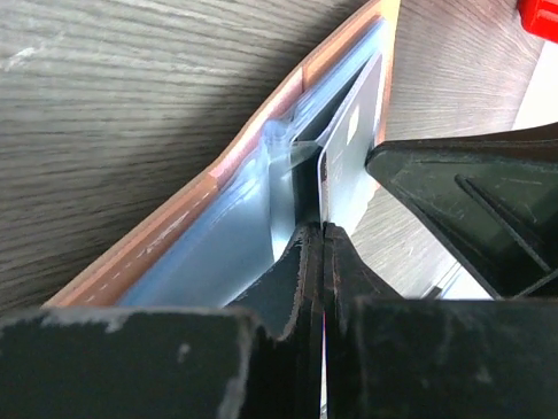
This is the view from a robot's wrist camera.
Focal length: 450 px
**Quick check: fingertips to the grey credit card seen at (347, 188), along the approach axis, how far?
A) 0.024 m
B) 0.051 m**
A)

